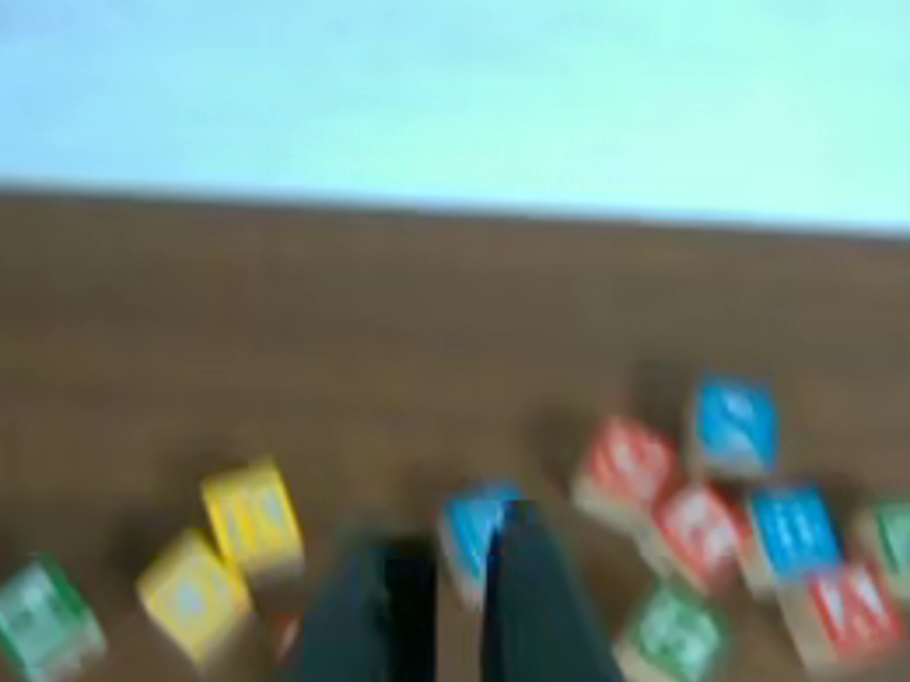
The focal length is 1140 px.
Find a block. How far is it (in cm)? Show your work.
Location: (194, 596)
Edges: (156, 560), (233, 637)
Size in pixels = √((233 - 156)² + (637 - 560)²) = 109 px
Physical size ≈ 4.0 cm
Distance = focal length · physical size / size in pixels = 1140 · 4.0 / 109 = 41.8 cm
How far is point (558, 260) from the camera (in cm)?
55.5
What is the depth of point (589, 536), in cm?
48.0
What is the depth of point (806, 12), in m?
0.445
